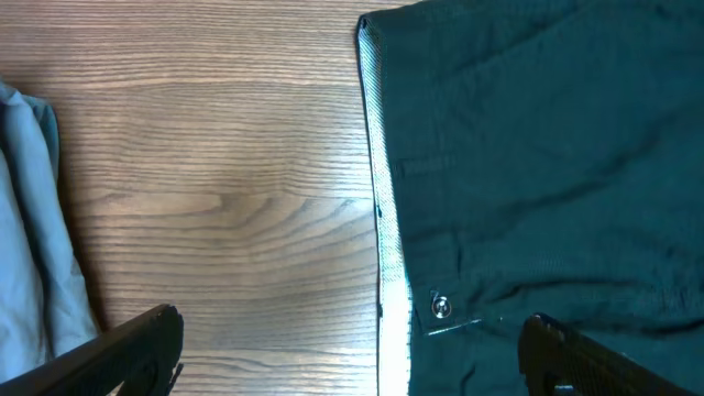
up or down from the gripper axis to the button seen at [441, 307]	down
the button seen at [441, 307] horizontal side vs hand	right
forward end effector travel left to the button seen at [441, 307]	15 cm
